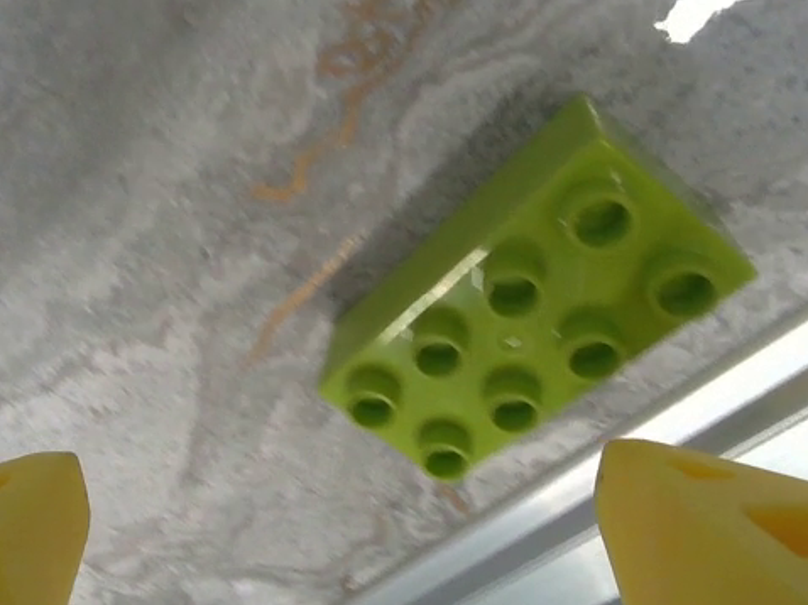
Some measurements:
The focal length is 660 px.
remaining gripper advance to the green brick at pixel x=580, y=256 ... 13 millimeters.
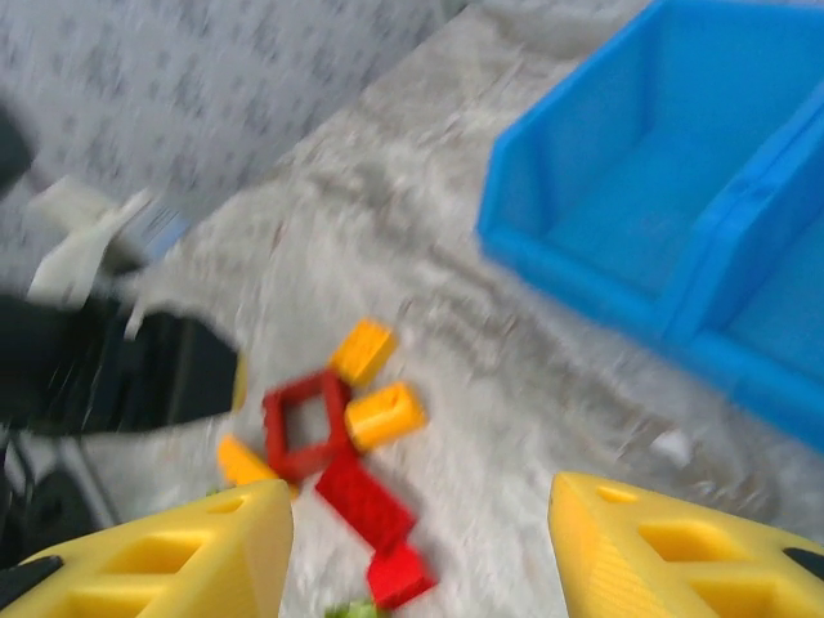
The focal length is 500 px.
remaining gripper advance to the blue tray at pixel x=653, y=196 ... 340 millimeters.
